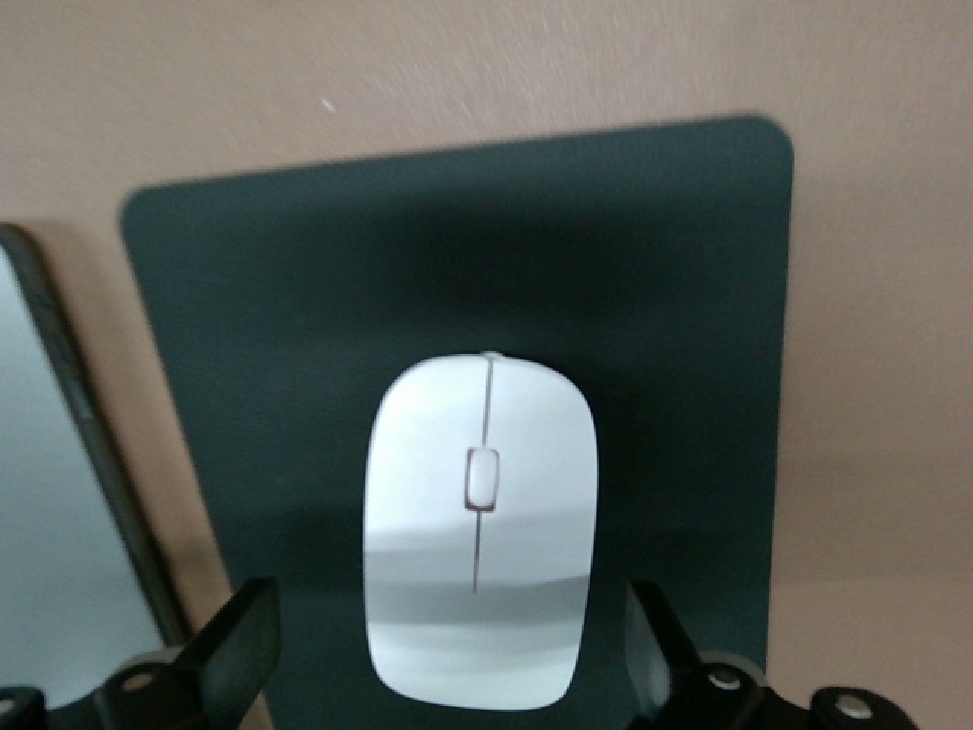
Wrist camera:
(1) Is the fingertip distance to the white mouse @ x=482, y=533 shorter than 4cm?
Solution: yes
